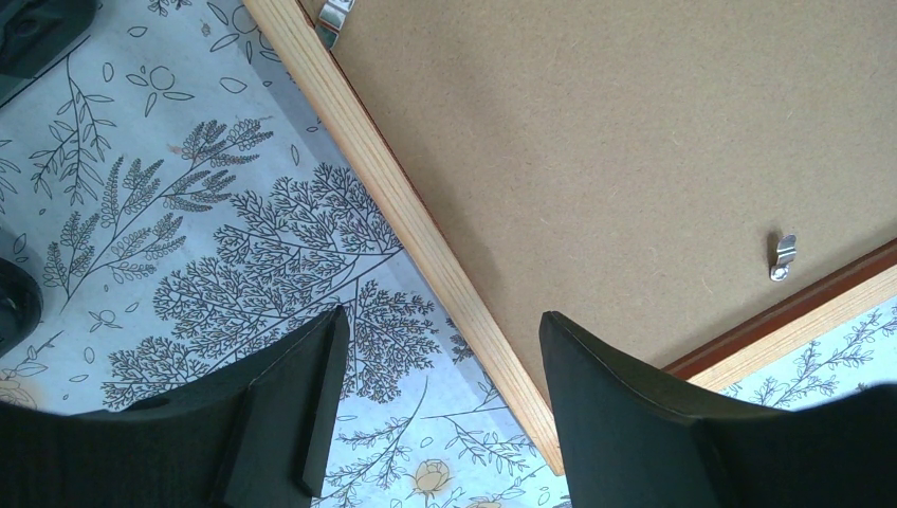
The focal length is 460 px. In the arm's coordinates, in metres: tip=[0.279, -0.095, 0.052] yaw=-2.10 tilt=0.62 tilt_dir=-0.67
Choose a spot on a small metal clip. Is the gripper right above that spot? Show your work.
Small metal clip: pixel (786, 249)
Where the gripper would land: (437, 286)
Gap right in the image ≈ 0.149 m
Gap up in the image ≈ 0.011 m
Image right, in the arm's axes = (cos(yaw), sin(yaw)) = (cos(-2.10), sin(-2.10)) = (-0.505, -0.863)
Image up, in the arm's axes = (-sin(yaw), cos(yaw)) = (0.863, -0.505)
Move = gap right * image right + gap up * image up = 0.149 * (-0.505, -0.863) + 0.011 * (0.863, -0.505) = (-0.066, -0.134) m
Goal = tip + move = (0.279, -0.095) + (-0.066, -0.134) = (0.213, -0.229) m
Length of the move = sqrt((-0.066)^2 + (-0.134)^2) = 0.149 m
Lined up (within 0.02 m)? 0.149 >= 0.02, so no
